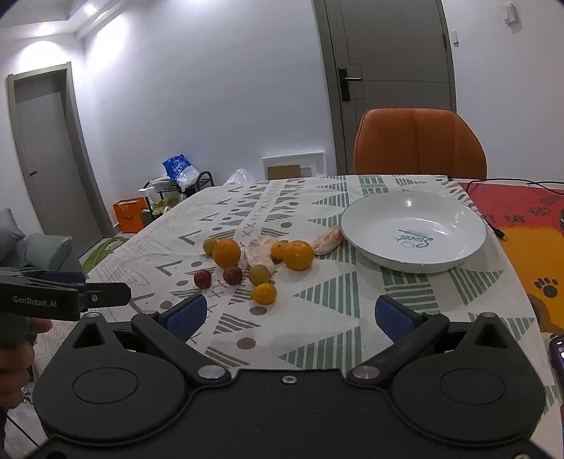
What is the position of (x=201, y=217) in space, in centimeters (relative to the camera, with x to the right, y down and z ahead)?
(-18.9, -3.3, 54.2)

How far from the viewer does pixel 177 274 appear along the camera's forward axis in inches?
14.48

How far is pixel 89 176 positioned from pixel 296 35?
233.0 centimetres

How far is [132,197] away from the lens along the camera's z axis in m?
2.352

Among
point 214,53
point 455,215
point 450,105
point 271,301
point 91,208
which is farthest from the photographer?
point 91,208

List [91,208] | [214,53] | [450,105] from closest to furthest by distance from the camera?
[450,105] < [214,53] < [91,208]

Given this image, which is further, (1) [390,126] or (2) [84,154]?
(2) [84,154]

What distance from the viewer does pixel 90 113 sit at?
194.1 centimetres

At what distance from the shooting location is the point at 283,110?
5.573ft

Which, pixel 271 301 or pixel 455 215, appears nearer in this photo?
pixel 271 301

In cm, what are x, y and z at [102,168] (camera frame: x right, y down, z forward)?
(-199.8, -68.4, 223.6)

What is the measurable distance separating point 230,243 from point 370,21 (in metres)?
1.766

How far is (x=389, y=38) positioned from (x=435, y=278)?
1727 mm

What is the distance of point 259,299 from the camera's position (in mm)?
284

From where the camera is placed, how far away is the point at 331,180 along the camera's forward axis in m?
0.617

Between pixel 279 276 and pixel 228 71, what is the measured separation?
1.832 metres

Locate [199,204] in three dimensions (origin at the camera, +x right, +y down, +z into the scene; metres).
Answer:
(-0.222, -0.070, 0.621)

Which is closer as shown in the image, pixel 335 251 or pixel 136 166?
pixel 335 251

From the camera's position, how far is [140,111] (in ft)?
6.199

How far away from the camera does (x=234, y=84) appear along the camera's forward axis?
1.662m

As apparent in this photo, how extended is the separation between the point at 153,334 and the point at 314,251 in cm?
29.4

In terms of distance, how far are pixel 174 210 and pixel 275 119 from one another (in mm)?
1364

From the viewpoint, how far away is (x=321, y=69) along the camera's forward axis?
149.9 centimetres
